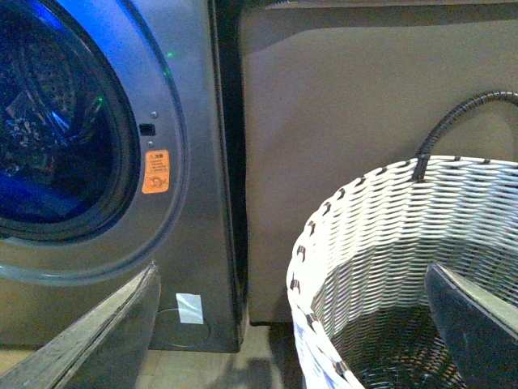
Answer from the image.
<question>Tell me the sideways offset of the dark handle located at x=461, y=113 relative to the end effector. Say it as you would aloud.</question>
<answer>Right two hundred thirteen millimetres.</answer>
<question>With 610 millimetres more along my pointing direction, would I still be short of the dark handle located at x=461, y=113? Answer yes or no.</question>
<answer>No.</answer>
